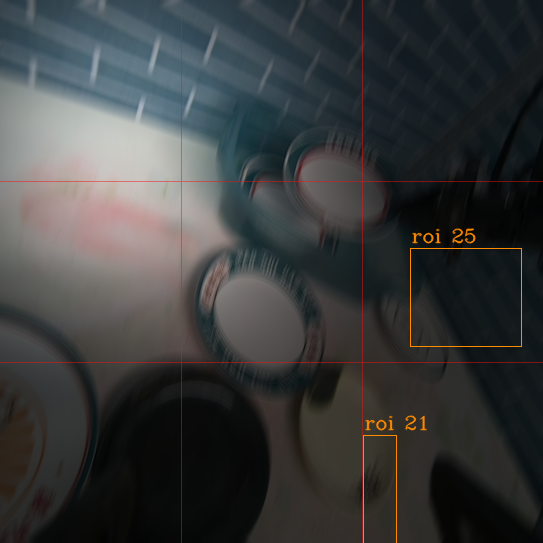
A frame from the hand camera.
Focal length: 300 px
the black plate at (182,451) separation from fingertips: 21.0 centimeters
